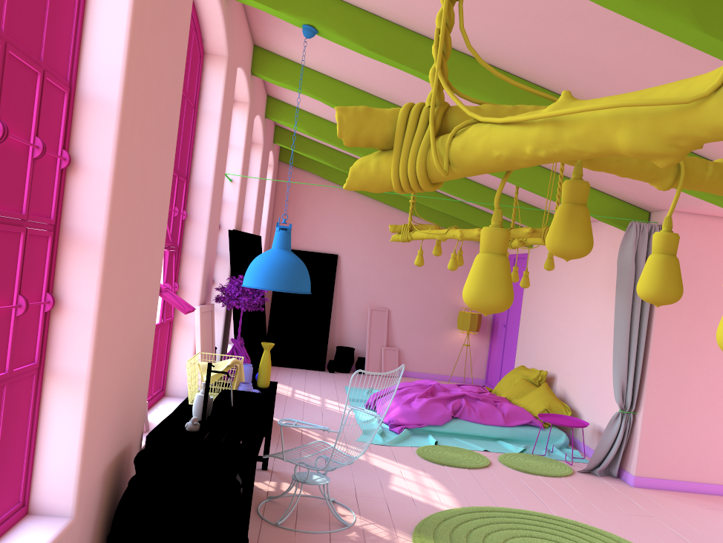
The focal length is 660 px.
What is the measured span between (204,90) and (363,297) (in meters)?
7.69

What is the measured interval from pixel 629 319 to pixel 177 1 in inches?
216

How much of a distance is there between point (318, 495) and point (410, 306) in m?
7.50

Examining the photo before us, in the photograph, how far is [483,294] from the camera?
127 cm

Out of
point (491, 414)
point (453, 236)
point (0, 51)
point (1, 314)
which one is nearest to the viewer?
point (0, 51)

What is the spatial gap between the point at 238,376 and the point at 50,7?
9.74 feet

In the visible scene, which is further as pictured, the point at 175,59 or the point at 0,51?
the point at 175,59

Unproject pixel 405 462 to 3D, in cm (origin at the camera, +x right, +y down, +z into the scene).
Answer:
(46, 198, 681)

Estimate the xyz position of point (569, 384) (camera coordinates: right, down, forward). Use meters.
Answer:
(2.81, 1.52, 8.83)

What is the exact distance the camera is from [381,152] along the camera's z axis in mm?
1478

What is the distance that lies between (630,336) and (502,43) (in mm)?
3792

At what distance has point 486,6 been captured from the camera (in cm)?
417

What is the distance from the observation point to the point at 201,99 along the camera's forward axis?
5390mm

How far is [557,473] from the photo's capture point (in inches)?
274

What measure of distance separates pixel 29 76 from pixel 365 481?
15.2 feet

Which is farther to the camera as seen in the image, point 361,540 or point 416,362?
point 416,362

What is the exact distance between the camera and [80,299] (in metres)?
2.80

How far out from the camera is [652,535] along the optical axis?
17.9 feet

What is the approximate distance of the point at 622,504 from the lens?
20.4ft

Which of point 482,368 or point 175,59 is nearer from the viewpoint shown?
point 175,59

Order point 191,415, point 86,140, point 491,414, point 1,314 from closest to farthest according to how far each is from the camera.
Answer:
1. point 1,314
2. point 86,140
3. point 191,415
4. point 491,414

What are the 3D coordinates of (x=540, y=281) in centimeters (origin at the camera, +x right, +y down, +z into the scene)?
(285, 17, 1048)

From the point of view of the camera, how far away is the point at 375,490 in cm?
580
